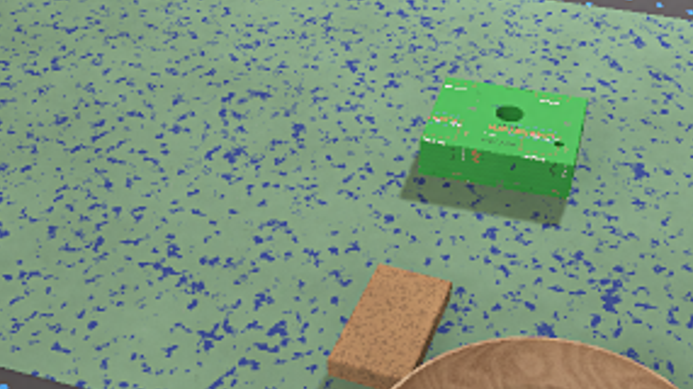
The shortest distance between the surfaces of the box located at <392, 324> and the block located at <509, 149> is 8.5 cm.
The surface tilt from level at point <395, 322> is 0 degrees.
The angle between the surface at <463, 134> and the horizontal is 2 degrees.
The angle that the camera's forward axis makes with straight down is 50 degrees.
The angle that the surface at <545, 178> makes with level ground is 90 degrees.
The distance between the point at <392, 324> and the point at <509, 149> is 13.0 cm.
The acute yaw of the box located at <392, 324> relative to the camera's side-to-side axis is 68 degrees.
